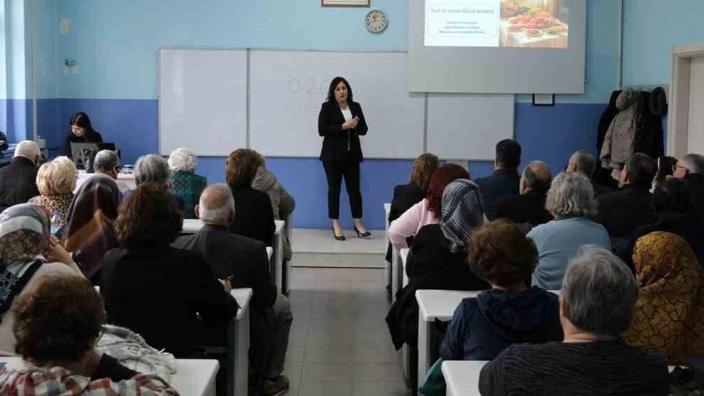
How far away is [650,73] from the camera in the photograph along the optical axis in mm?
7369

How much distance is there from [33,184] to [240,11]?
3.86 metres

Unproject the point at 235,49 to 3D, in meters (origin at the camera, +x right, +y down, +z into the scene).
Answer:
(-1.24, -1.58, 8.09)

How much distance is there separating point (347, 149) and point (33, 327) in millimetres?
5887

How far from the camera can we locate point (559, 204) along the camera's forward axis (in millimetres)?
3448

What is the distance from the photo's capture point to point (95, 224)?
3.73m

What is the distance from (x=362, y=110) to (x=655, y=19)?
2.99m

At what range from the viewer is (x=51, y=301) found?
172cm

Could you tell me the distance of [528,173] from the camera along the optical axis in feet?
15.9

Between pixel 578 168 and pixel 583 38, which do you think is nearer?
pixel 578 168

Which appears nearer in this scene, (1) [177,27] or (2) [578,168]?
(2) [578,168]

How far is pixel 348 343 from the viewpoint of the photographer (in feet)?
16.0

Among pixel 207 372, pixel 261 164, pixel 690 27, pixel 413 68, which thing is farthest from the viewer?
pixel 413 68

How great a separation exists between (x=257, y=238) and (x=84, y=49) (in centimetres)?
469

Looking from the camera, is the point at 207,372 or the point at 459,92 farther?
the point at 459,92

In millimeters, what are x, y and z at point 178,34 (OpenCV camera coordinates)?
(-1866, -1757, 8109)

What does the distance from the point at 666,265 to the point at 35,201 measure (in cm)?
306

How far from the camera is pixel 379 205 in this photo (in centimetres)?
829

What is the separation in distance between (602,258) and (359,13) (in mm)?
6449

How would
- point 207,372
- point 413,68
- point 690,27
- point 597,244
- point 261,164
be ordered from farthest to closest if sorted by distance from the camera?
point 413,68
point 690,27
point 261,164
point 597,244
point 207,372

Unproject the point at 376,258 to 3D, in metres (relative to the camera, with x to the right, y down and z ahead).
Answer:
(0.22, 0.54, 6.96)

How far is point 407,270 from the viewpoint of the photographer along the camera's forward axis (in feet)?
12.1

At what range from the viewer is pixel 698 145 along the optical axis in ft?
21.8
